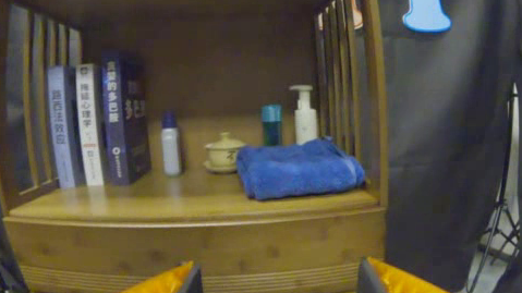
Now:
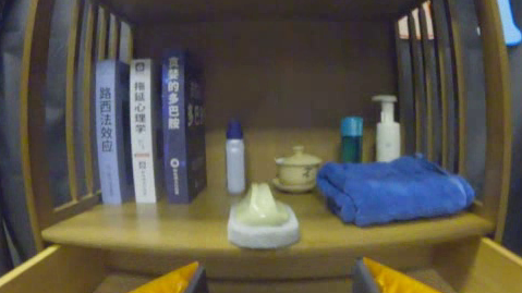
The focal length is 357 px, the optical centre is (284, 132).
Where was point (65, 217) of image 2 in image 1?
[29, 199]
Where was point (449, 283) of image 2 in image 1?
[354, 252]
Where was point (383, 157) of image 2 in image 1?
[300, 140]
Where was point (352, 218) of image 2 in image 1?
[252, 193]
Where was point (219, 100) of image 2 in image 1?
[159, 93]
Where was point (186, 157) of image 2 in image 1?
[127, 145]
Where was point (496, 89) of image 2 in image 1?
[374, 81]
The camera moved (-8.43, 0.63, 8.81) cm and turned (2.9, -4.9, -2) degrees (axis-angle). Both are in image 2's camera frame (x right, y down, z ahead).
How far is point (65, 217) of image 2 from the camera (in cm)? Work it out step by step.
Match in image 1: (29, 199)
Lens distortion: too large to triangulate
Estimated depth ≈ 39.5 cm
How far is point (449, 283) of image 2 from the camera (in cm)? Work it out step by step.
Match in image 1: (354, 252)
Lens distortion: too large to triangulate
Estimated depth ≈ 42.2 cm
